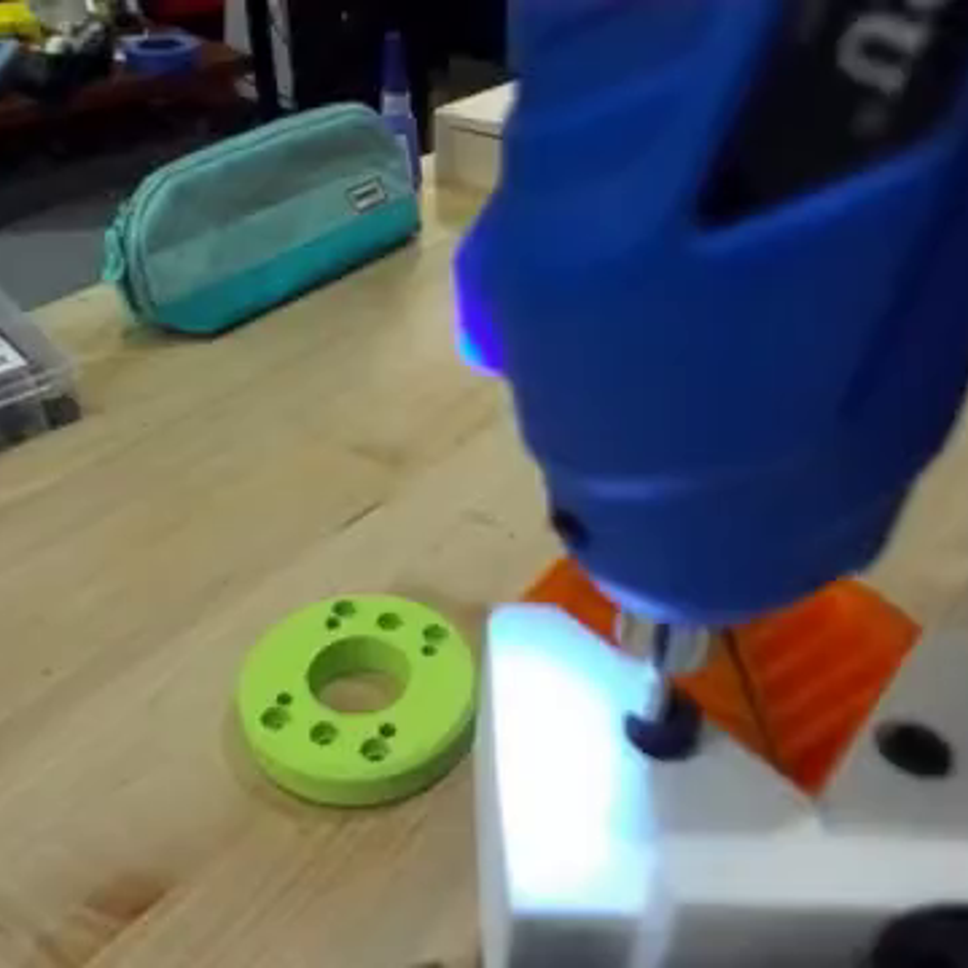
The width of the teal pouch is 10.0 cm.
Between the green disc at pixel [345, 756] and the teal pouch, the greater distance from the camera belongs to the teal pouch.
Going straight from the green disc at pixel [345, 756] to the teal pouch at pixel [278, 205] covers 41.6 cm.
